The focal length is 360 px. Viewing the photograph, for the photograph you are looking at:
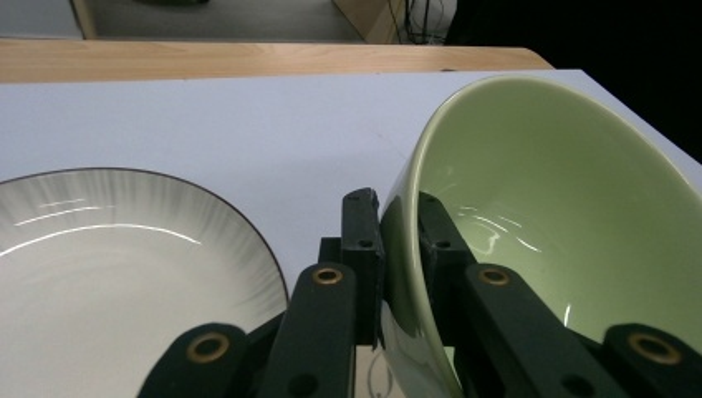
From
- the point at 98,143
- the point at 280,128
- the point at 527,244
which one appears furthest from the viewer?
the point at 280,128

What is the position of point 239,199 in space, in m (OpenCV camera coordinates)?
(-0.076, 0.000, 0.245)

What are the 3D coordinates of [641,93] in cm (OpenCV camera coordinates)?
(69.3, -25.2, 85.1)

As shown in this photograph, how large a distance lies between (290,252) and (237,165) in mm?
82

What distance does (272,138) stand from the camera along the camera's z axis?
0.291 meters

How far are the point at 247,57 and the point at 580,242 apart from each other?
0.368 m

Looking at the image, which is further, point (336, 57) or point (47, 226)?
point (336, 57)

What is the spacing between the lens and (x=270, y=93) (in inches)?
12.83

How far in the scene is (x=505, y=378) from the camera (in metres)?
0.052

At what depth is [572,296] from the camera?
0.128m

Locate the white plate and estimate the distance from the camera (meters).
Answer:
[108, 274], 0.187 meters

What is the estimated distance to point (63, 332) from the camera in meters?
0.167

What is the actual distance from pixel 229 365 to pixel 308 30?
1.822m

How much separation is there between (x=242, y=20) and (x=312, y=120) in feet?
4.936

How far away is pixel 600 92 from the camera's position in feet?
1.775

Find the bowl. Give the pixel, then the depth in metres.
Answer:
(563,216), 0.129 metres

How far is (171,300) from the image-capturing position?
7.36 inches

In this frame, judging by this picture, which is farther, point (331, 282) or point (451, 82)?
point (451, 82)

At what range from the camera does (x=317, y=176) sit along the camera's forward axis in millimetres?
277
